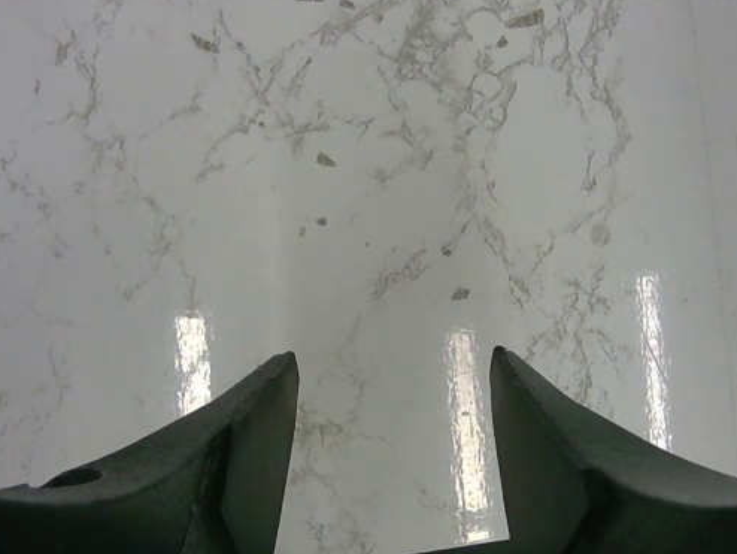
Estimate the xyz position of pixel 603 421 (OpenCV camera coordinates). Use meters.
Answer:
(0.039, 0.024, 0.095)

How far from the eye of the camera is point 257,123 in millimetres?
318

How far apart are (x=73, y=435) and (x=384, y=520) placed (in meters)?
0.164

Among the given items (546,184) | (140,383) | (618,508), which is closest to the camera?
(618,508)

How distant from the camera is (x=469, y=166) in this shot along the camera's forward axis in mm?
333

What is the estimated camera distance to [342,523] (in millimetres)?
308

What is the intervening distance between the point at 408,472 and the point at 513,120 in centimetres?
20.9

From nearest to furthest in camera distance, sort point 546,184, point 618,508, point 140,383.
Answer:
1. point 618,508
2. point 140,383
3. point 546,184

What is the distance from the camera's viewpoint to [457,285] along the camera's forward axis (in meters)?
0.326

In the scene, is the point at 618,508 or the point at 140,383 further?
the point at 140,383

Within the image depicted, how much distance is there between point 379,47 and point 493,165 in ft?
0.301

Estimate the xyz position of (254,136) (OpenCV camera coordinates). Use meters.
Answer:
(-0.061, -0.075, 0.317)

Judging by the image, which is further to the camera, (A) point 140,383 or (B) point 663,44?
(B) point 663,44

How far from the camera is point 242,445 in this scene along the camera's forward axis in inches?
3.78

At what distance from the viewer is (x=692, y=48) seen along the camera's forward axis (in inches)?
14.15

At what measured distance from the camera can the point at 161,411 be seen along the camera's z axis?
0.300 meters

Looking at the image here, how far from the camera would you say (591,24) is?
0.351 metres

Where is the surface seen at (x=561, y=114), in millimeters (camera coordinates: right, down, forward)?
(115, -96, 343)

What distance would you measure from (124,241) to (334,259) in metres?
0.108

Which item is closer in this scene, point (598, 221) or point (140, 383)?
point (140, 383)

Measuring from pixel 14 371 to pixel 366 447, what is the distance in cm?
18.0

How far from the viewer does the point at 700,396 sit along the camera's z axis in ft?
1.121
